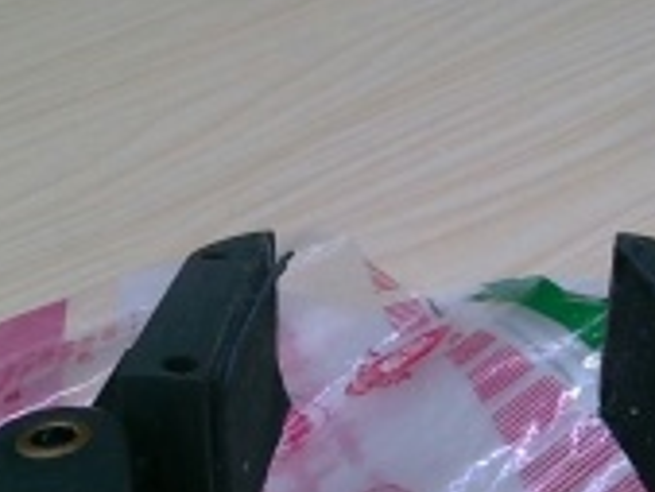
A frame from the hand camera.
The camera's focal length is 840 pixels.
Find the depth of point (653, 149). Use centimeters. The depth is 28.0 centimeters.
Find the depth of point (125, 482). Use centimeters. 7.0 centimeters.
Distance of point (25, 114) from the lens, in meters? Somewhere near 0.350 meters.
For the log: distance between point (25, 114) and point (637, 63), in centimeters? Estimated: 24.1 centimeters.
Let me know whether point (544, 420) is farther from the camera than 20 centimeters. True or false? false
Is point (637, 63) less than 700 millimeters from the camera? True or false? true
